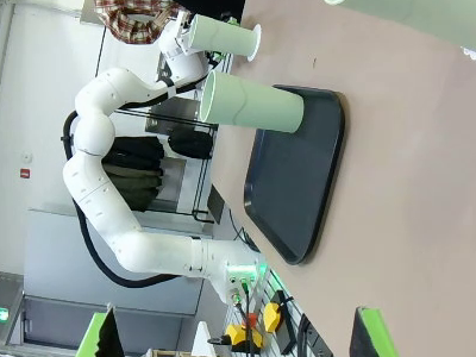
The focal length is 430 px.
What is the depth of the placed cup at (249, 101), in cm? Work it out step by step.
Real span ≈ 16.6 cm
Edges: (203, 95), (302, 108)
Span in pixels = √((302 − 203)² + (108 − 95)²) = 100 px
Depth = focal length × real span ÷ span in pixels = 430 × 16.6 ÷ 100 = 71.4 cm
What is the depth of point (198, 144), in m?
4.528
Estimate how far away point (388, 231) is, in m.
0.444
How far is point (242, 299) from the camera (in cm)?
113.6
